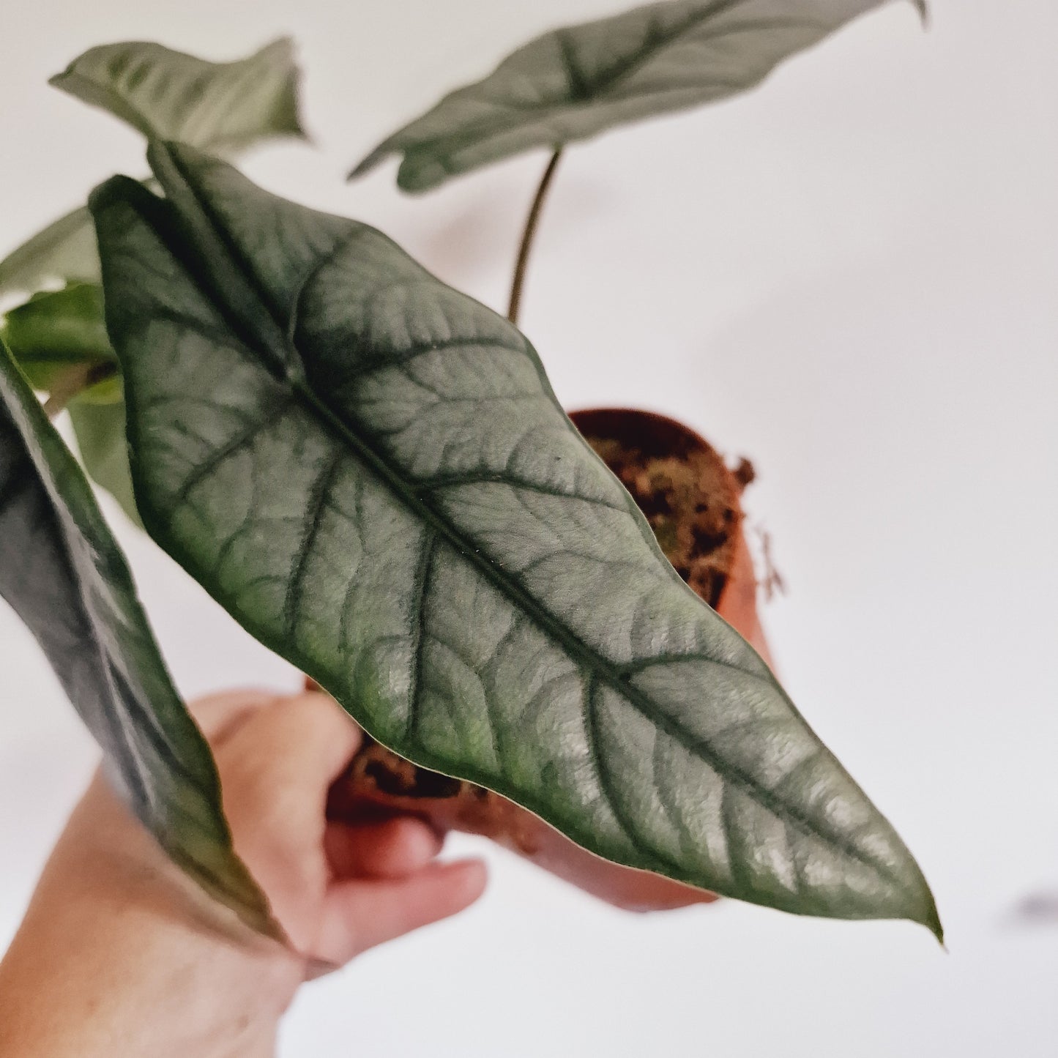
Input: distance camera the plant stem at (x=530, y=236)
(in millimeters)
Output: 246 millimeters.
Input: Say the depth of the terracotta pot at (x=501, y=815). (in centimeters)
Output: 22.7 centimeters.
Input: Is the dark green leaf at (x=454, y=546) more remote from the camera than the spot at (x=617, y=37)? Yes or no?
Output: No.
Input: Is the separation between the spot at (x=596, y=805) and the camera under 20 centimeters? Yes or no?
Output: Yes.
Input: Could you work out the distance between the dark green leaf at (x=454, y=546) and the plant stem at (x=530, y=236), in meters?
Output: 0.109 meters.
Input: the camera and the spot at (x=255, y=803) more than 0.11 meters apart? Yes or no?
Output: Yes.
